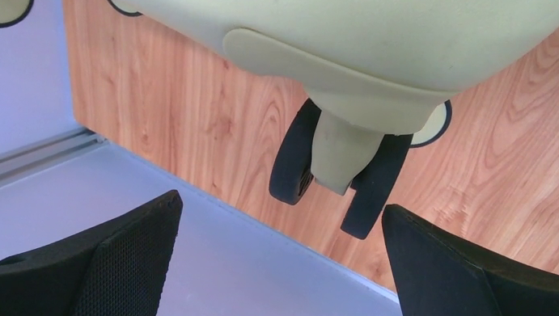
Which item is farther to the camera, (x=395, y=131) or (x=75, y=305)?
(x=395, y=131)

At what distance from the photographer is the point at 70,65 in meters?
0.501

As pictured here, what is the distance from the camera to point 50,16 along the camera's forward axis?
45.9 centimetres

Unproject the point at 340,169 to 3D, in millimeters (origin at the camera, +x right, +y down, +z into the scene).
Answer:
(23, 4, 129)

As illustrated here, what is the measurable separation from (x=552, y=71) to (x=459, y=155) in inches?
3.54

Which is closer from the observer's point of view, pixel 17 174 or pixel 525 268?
pixel 525 268

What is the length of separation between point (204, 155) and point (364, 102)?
36.3 centimetres

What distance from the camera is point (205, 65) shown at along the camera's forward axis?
39.2 centimetres

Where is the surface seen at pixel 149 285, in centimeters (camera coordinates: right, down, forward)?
(-4.9, 4.8, 13.1)

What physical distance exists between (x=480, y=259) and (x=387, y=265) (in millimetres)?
312

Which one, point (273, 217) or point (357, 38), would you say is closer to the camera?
point (357, 38)

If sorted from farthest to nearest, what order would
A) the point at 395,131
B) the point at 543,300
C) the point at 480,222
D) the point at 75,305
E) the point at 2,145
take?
1. the point at 2,145
2. the point at 480,222
3. the point at 395,131
4. the point at 75,305
5. the point at 543,300

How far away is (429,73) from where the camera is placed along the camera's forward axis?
3.59 inches

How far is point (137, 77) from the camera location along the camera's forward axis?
449mm

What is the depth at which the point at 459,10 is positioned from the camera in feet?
0.264

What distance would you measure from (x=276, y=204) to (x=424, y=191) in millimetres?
170

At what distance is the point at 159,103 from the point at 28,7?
0.195m

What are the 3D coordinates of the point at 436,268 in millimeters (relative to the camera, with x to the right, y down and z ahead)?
(45, 32, 100)

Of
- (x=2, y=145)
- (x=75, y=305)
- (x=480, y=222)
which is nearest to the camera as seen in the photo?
(x=75, y=305)

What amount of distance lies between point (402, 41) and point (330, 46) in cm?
1.8

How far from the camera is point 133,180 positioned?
535 millimetres

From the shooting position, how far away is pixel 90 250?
0.089m

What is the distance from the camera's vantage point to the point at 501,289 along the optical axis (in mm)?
71
